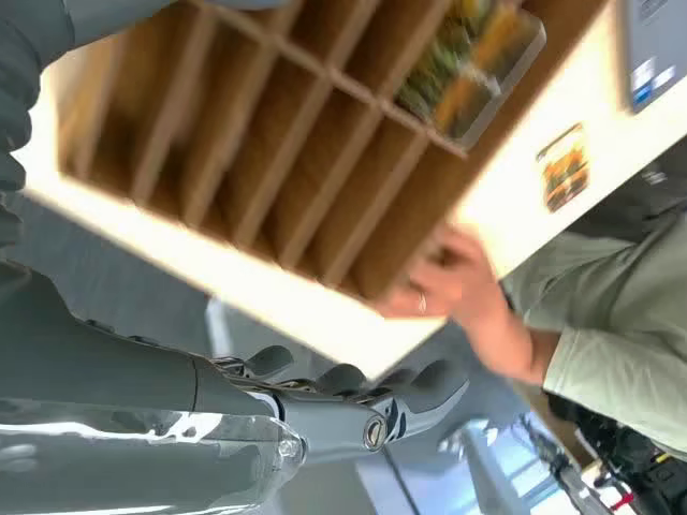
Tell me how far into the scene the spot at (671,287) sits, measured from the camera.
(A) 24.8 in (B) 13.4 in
A
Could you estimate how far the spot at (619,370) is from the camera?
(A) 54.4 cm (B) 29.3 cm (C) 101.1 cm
A
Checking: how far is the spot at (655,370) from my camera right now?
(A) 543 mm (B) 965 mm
A
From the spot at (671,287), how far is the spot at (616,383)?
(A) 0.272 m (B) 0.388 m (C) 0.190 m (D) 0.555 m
C
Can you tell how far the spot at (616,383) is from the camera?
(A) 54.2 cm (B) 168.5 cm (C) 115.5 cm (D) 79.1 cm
A
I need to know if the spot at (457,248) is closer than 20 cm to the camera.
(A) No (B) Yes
A
